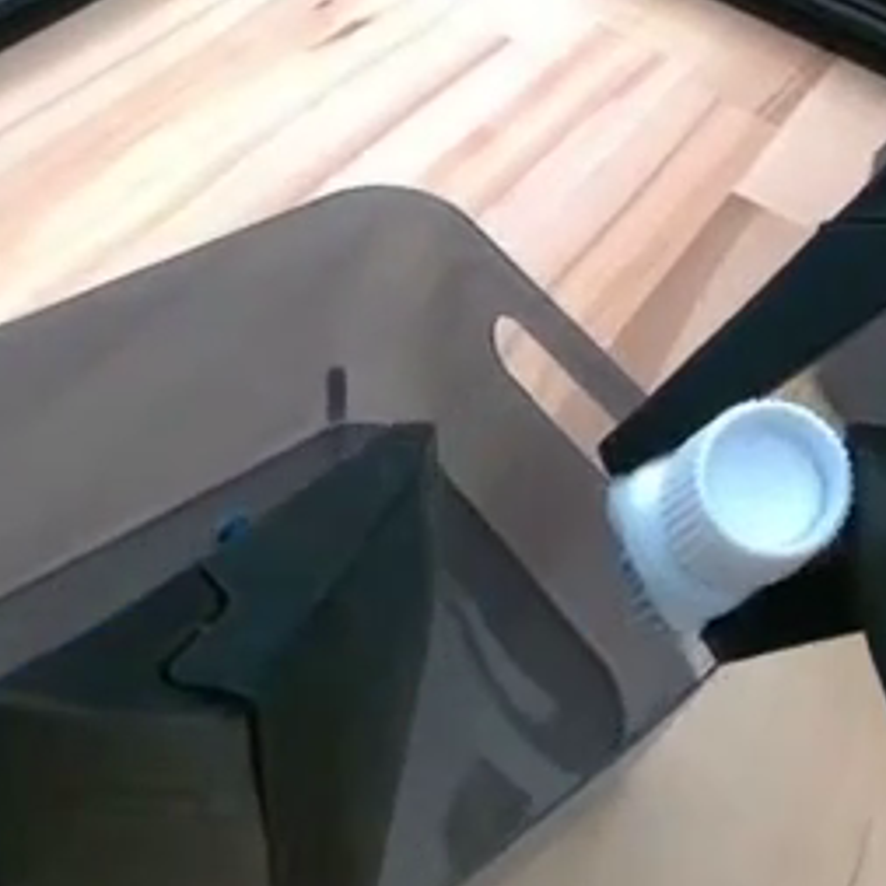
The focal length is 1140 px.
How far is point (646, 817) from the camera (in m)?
0.26
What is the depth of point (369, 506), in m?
0.09
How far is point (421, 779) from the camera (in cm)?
26.0
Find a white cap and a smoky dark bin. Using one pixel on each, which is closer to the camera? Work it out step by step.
White cap: at (737, 495), depth ≈ 10.8 cm
Smoky dark bin: at (78, 488), depth ≈ 26.9 cm
Depths: 10.8 < 26.9
Closer: white cap
